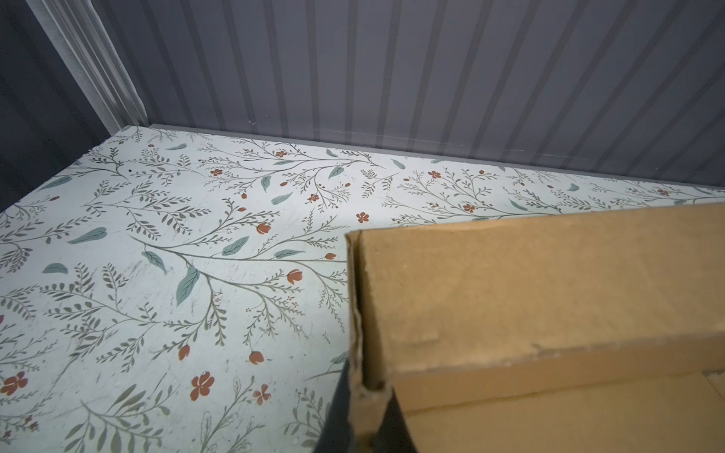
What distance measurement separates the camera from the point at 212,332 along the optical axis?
213 millimetres

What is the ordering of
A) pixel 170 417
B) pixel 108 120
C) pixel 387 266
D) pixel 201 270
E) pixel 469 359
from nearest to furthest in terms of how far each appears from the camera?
pixel 469 359, pixel 387 266, pixel 170 417, pixel 201 270, pixel 108 120

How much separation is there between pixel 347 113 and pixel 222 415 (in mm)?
398

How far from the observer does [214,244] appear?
27.2 cm

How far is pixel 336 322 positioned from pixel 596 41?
46.7cm

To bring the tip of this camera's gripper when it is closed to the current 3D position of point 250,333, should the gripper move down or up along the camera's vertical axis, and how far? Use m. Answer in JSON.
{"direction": "down", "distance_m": 0.033}

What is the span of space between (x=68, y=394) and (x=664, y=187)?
2.488 ft

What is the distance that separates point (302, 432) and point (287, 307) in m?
0.090

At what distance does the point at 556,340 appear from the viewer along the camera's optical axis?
2.50 inches

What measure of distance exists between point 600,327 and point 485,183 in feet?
1.152

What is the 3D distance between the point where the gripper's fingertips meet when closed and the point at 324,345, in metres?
0.130

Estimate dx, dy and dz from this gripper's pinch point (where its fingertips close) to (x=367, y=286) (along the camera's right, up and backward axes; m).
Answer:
(0.002, 0.034, 0.019)

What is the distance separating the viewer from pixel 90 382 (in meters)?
0.184

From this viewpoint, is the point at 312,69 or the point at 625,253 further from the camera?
the point at 312,69

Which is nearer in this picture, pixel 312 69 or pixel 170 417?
pixel 170 417

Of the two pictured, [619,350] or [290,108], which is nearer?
[619,350]

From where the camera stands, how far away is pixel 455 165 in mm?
409

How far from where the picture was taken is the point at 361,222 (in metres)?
0.310

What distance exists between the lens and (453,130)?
434mm

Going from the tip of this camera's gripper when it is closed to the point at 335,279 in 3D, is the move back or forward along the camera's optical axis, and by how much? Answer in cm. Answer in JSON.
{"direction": "forward", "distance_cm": 16.1}

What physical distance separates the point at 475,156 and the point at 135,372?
51.4 cm

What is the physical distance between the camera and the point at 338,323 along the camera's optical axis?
8.91 inches

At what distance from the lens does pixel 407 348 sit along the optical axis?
0.197 feet

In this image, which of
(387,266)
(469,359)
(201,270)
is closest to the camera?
(469,359)

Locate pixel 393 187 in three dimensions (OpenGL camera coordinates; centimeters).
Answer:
(4.3, 5.2, -36.0)

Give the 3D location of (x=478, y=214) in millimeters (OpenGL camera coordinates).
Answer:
(154, 14, -337)

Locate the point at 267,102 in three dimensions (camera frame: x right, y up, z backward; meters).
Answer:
(-0.158, 0.193, -0.424)
